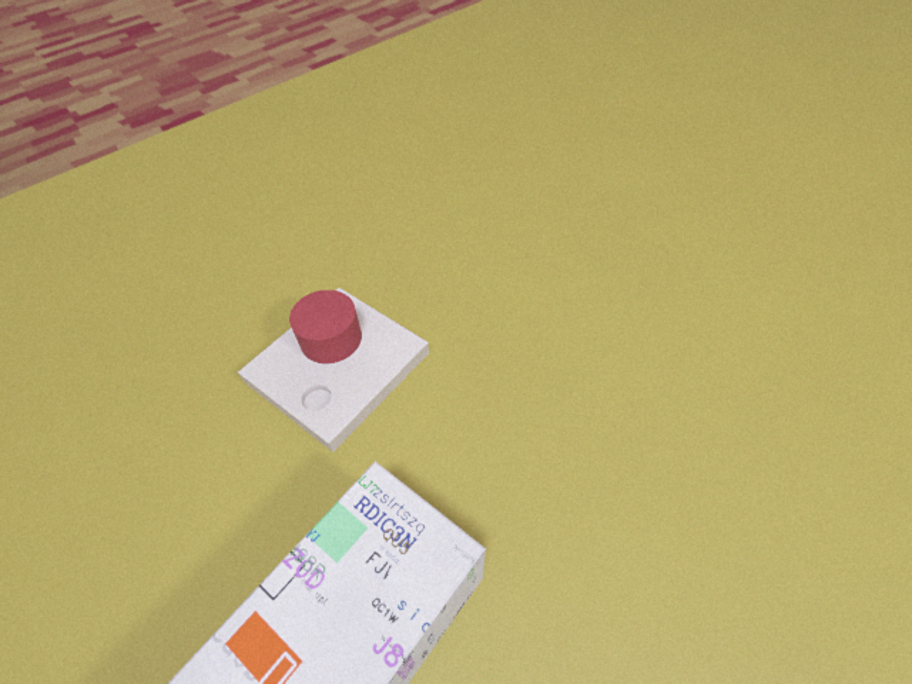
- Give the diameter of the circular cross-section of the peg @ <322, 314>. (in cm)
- 3.0 centimetres
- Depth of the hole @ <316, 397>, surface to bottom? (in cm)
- 0.4 centimetres
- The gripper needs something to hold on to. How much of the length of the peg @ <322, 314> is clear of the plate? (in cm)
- 1.9 centimetres
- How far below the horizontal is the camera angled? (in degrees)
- 53 deg
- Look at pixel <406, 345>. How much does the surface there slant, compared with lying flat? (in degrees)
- 0 deg
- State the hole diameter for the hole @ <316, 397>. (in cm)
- 1.4 centimetres
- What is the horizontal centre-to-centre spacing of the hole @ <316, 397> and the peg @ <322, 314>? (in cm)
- 3.4 centimetres
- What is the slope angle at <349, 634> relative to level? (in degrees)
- 0 deg
